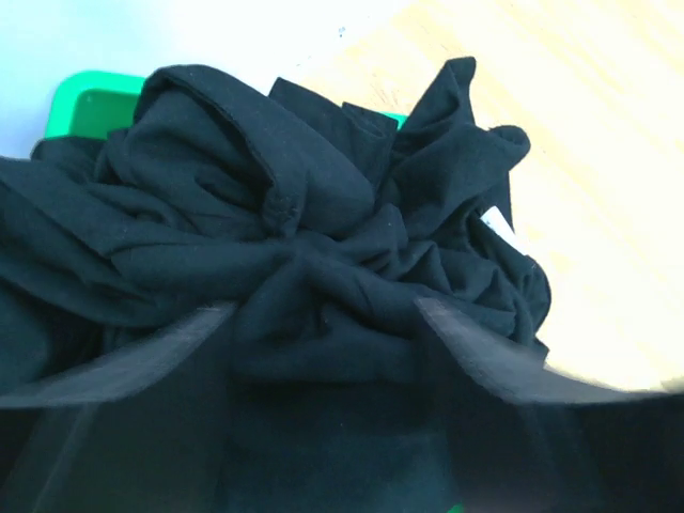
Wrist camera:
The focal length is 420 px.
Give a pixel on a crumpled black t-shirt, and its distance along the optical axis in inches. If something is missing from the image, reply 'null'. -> 322,204, 6.3 inches
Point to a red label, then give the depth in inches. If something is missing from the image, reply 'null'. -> null
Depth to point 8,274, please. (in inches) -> about 5.5 inches
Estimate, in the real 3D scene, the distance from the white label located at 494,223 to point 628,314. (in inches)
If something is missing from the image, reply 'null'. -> about 6.8 inches
